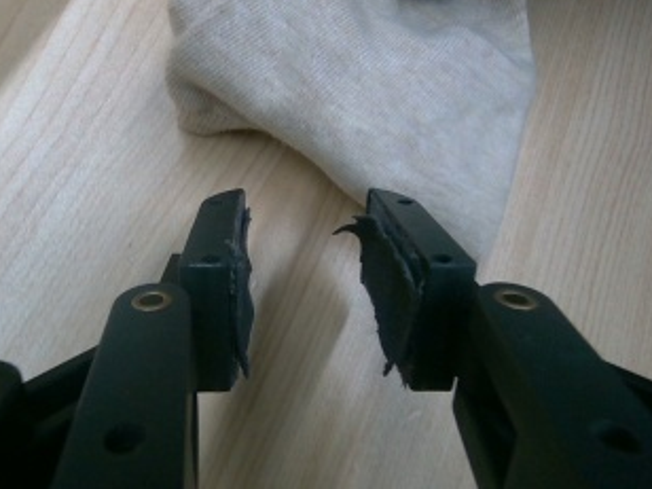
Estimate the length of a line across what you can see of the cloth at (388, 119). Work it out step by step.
Real span ≈ 9.5 cm
Edge pixels: (178, 119), (523, 119)
Span in the image = 523 − 178 = 345 px
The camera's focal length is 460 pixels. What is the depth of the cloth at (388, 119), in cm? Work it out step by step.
Distance from the camera = focal length × real span / span in the image = 460 × 9.5 / 345 = 12.7 cm
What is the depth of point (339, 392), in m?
0.111
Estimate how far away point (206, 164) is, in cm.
12.2
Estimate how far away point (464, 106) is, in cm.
11.9
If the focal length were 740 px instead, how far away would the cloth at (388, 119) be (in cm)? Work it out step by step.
Distance from the camera = focal length × real span / span in the image = 740 × 9.5 / 345 = 20.4 cm
